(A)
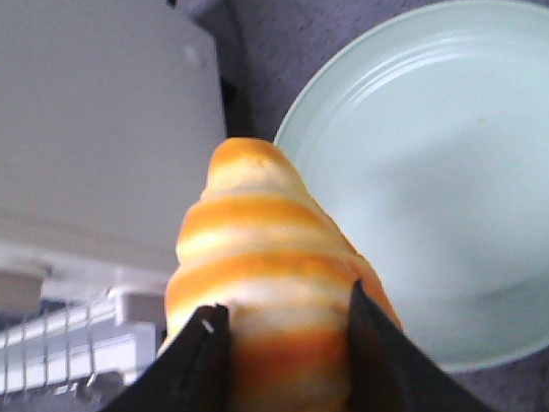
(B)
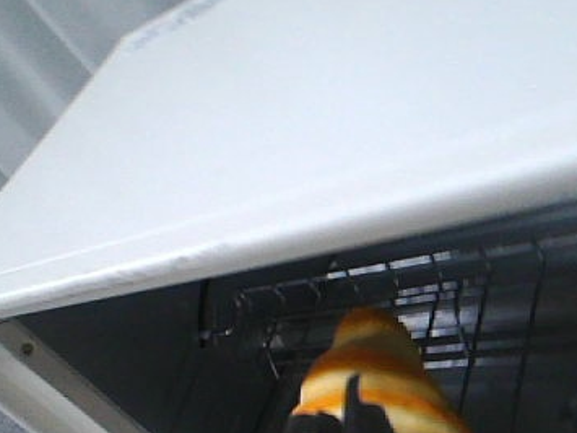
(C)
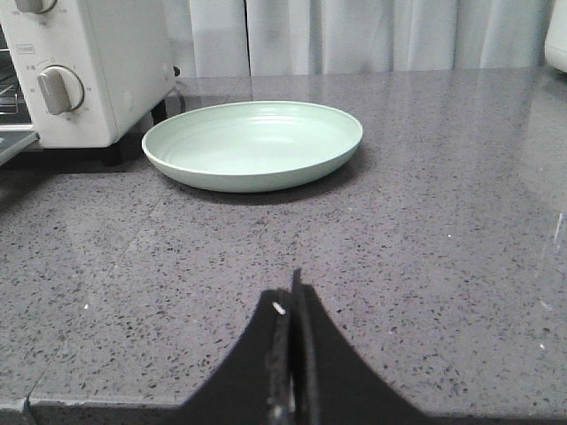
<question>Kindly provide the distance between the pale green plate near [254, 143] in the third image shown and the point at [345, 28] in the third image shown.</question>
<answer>roughly 36.2 centimetres</answer>
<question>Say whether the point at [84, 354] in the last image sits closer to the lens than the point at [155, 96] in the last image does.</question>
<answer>yes</answer>
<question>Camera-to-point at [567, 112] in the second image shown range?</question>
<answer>roughly 15.6 centimetres</answer>
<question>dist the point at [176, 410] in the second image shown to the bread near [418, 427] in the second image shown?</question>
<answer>roughly 17.9 centimetres</answer>
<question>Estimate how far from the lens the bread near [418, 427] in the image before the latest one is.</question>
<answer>roughly 24.1 centimetres</answer>
